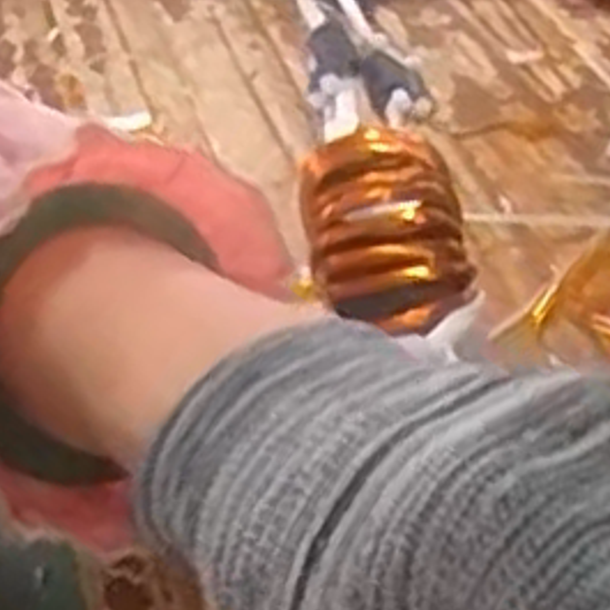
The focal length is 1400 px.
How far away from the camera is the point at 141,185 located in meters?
0.325

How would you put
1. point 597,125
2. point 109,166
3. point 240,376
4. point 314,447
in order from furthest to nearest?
1. point 597,125
2. point 109,166
3. point 240,376
4. point 314,447

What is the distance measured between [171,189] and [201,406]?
0.094m

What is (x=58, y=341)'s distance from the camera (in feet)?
0.975

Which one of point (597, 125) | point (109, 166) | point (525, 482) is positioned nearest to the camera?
point (525, 482)

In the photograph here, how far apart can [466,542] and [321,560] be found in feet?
0.086

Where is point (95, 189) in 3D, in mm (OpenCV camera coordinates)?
(-48, -27, 323)

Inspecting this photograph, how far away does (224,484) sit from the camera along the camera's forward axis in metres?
0.234

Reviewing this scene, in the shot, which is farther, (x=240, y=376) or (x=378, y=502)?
(x=240, y=376)

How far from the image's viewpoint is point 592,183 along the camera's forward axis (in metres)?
0.513

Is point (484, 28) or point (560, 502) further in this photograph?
point (484, 28)

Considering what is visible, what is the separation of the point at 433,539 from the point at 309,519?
25 mm

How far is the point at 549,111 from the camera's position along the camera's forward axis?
56.0cm

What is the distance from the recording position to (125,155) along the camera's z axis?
0.314 m

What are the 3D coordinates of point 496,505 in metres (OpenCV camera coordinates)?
(0.025, 0.026, 0.189)

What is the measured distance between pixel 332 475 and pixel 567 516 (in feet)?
0.128

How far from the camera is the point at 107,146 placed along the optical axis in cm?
31.1

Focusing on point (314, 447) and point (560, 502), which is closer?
point (560, 502)

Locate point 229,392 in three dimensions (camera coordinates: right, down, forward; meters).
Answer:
(-0.013, 0.015, 0.244)

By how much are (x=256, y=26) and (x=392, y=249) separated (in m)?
0.310

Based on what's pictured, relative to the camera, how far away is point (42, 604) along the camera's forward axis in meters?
1.284

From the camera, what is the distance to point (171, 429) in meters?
0.247

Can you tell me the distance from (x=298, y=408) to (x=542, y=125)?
343 millimetres
